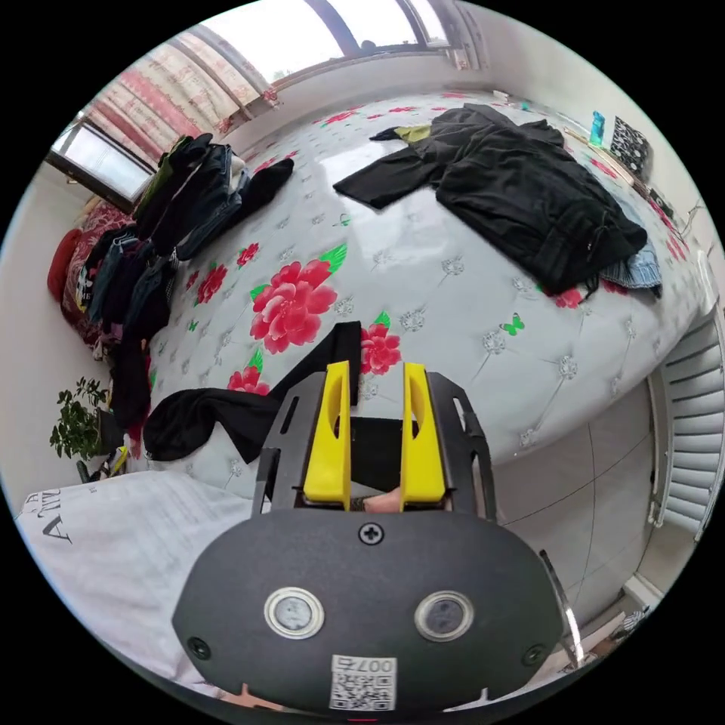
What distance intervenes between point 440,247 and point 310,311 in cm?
28.6

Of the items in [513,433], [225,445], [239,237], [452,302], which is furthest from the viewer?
[239,237]

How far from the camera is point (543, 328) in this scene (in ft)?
0.887

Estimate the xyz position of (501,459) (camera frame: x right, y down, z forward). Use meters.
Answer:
(0.211, 0.138, 0.264)

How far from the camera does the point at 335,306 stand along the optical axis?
1.284 feet

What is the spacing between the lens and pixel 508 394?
27.0 centimetres

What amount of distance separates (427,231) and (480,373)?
0.994 feet

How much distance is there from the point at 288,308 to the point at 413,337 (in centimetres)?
27.0

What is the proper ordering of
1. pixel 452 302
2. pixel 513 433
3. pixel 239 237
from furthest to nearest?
pixel 239 237
pixel 452 302
pixel 513 433

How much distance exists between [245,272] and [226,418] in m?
0.408

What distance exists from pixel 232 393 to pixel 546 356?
1.947ft

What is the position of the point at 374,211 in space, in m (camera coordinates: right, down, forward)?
(0.030, -0.374, 0.427)

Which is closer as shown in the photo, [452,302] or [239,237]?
[452,302]

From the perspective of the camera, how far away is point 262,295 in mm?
471

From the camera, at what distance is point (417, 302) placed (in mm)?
345

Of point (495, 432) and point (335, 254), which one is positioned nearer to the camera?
point (495, 432)

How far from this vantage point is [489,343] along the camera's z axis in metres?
0.294

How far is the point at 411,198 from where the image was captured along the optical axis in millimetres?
406

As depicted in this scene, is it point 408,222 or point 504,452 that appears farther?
point 408,222

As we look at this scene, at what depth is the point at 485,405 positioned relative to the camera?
0.277 m

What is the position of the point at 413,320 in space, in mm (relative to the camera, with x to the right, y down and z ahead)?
(86, -79, 340)

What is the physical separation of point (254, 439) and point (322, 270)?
376 millimetres

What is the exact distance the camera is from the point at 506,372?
0.278m
